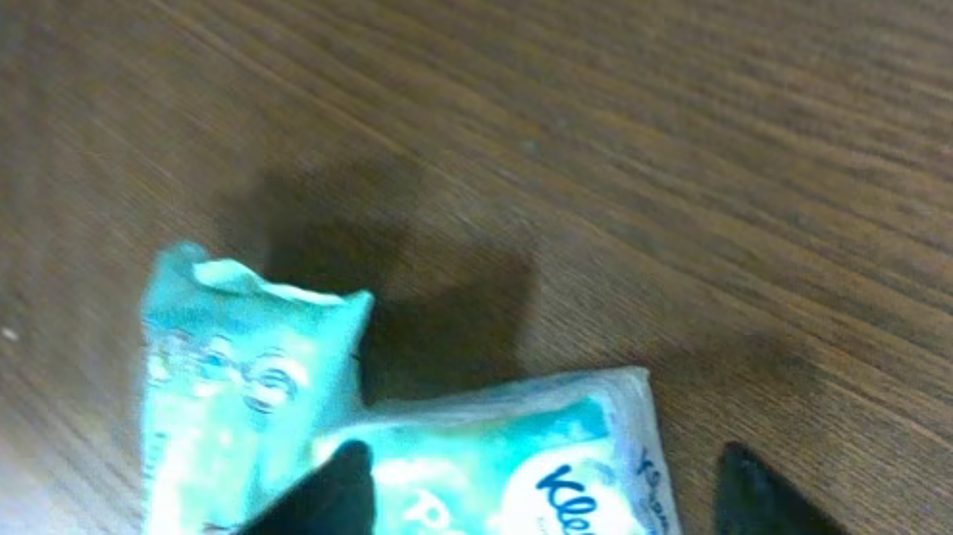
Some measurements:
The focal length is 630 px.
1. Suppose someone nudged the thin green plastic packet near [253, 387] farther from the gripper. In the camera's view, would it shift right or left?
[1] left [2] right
1
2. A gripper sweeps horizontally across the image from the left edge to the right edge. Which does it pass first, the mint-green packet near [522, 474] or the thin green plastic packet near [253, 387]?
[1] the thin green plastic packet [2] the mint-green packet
1
